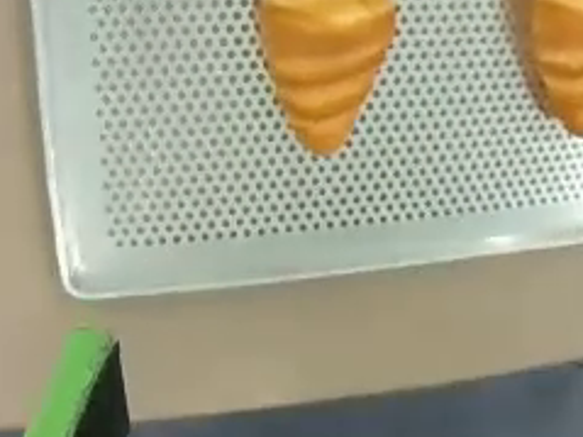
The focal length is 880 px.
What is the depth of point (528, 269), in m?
0.56
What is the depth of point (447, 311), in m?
0.55
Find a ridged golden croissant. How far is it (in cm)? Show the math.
Location: (328, 1)
Edge pixels: (257, 14), (393, 14)
Size in the image = 393 - 257 = 136 px
Physical size: about 7.0 cm
Distance from the camera = focal length * physical size / size in the image = 880 * 7.0 / 136 = 45.3 cm
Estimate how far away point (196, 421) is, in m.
1.54
